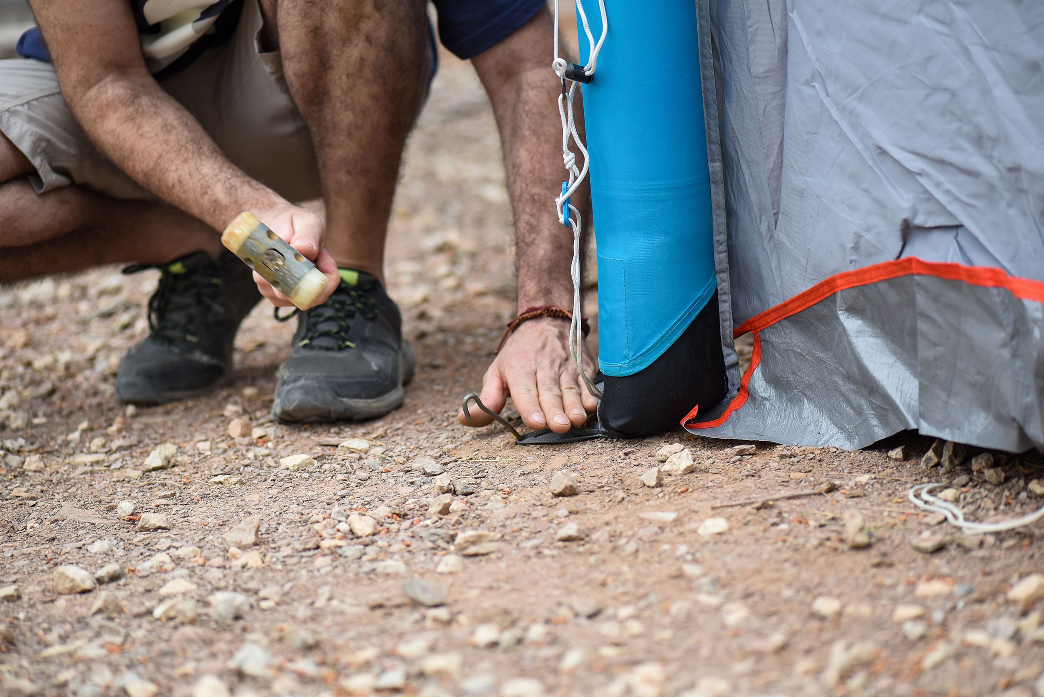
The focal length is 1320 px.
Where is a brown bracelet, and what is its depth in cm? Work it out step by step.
Location: (541, 313)
Edge pixels: (500, 337), (586, 317)
Size in the image = sqrt((586 - 500)^2 + (337 - 317)^2) = 88 px
Physical size ≈ 8.7 cm
Distance from the camera = focal length * physical size / size in the image = 1320 * 8.7 / 88 = 130.5 cm
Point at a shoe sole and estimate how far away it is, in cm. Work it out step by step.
Location: (345, 406)
Edge pixels: (274, 417), (413, 378)
Size in the image = sqrt((413 - 274)^2 + (417 - 378)^2) = 144 px
Physical size ≈ 14.7 cm
Distance from the camera = focal length * physical size / size in the image = 1320 * 14.7 / 144 = 134.8 cm
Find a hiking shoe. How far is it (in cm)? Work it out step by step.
Location: (346, 356)
Edge pixels: (306, 420), (383, 288)
Size in the image = sqrt((383 - 306)^2 + (420 - 288)^2) = 153 px
Physical size ≈ 16.0 cm
Distance from the camera = focal length * physical size / size in the image = 1320 * 16.0 / 153 = 138.0 cm
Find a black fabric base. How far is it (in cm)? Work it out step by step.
Location: (668, 382)
Edge pixels: (609, 432), (721, 338)
Size in the image = sqrt((721 - 609)^2 + (432 - 338)^2) = 146 px
Physical size ≈ 13.0 cm
Distance from the camera = focal length * physical size / size in the image = 1320 * 13.0 / 146 = 117.5 cm
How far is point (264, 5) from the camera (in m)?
1.404
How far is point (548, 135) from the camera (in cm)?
137.3
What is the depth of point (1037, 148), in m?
0.993
